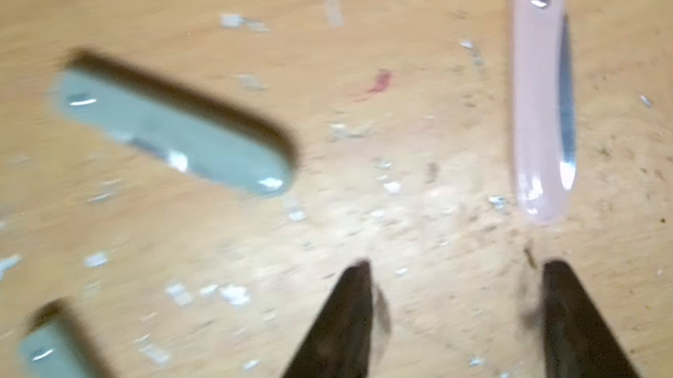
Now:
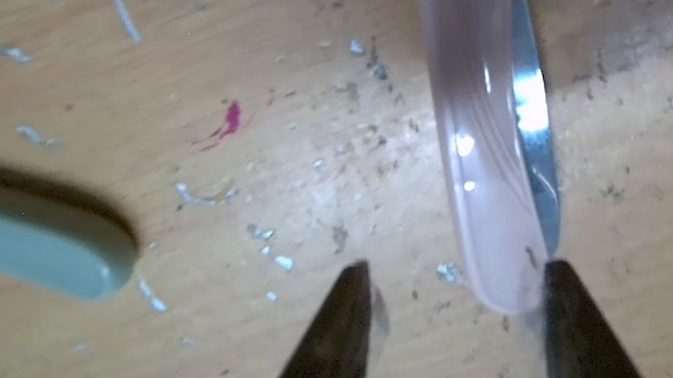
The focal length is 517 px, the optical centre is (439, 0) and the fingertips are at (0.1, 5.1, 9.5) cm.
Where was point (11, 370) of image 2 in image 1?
[167, 266]
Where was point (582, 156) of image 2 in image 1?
[589, 125]
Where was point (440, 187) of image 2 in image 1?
[503, 140]
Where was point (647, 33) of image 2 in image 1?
[629, 53]
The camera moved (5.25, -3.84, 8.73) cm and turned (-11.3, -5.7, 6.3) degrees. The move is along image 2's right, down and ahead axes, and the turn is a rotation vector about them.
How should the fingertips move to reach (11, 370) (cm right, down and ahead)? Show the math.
Same point in image 1: (167, 266)
Lens distortion: small
Without the rotation = (167, 266) rotated by (11.3, 5.7, -6.3) degrees = (269, 161)
Parallax in x = 269 − 11 = 258 px
Pixels from centre = 269 − 439 = -170 px
Depth = (focal length × move right − pixels from centre × move ahead) / parallax = (517 × 5.25 − (-170) × 8.73) / 258 = (2714.25 − (-1484.1)) / 258 = 4198.35 / 258 = 16.3 cm
Right of the camera ≈ -13.6 cm
Down from the camera ≈ 11.0 cm
From the fingertips = (right, down, depth) − fingertips = (-13.6, 11.0, 16.3) − (0.1, 5.1, 9.5) = (-13.7, 5.9, 6.8) cm
Between the fingers? no
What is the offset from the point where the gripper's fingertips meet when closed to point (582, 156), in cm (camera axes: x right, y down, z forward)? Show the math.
Same point in image 1: (589, 125)
Lens distortion: small
Without the rotation = (589, 125) rotated by (11.3, 5.7, -6.3) degrees = (650, 3)
Parallax in y = 3 − 156 = -153 px
Pixels from centre = 3 − 0 = 3 px
Depth = (focal length × move down − pixels from centre × move ahead) / parallax = (517 × (-3.84) − 3 × 8.73) / (-153) = (-1985.28 − 26.19) / (-153) = -2011.47 / (-153) = 13.1 cm
Right of the camera ≈ 3.7 cm
Down from the camera ≈ 3.7 cm
From the fingertips = (right, down, depth) − fingertips = (3.7, 3.7, 13.1) − (0.1, 5.1, 9.5) = (3.6, -1.4, 3.6) cm
Between the fingers? no
